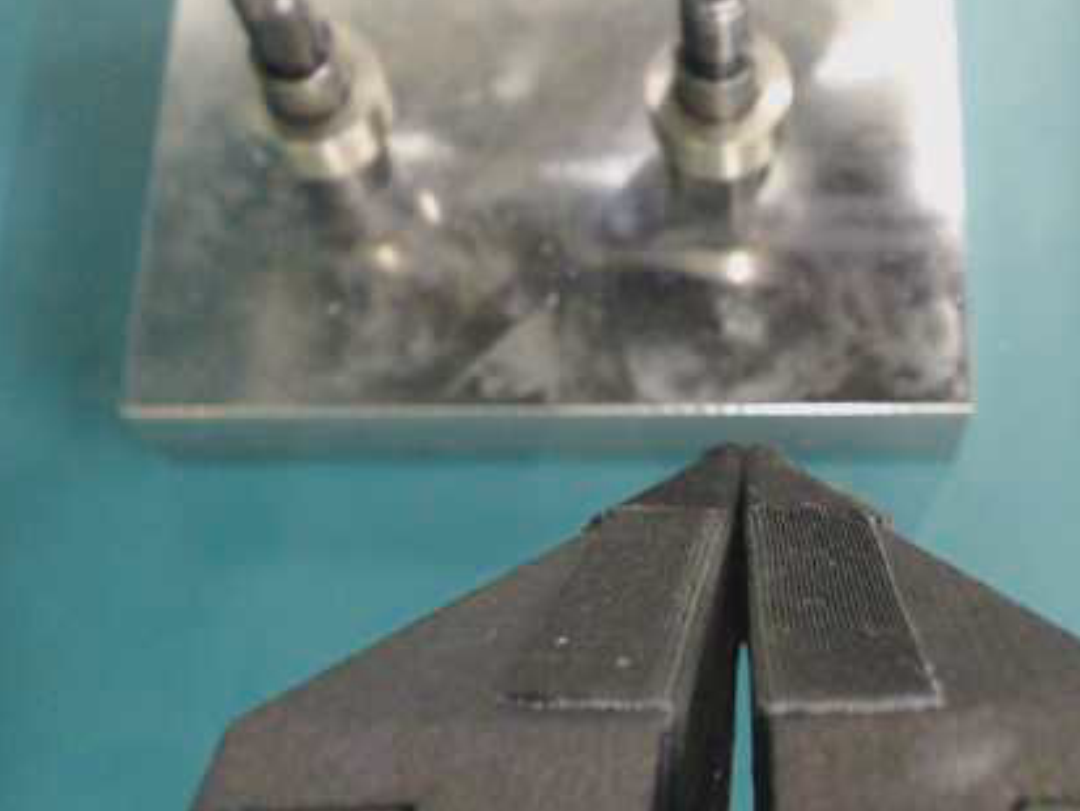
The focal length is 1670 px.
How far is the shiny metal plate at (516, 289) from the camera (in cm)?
30.5
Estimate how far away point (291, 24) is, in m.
0.26
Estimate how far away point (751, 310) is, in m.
0.30
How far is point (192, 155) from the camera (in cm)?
30.5
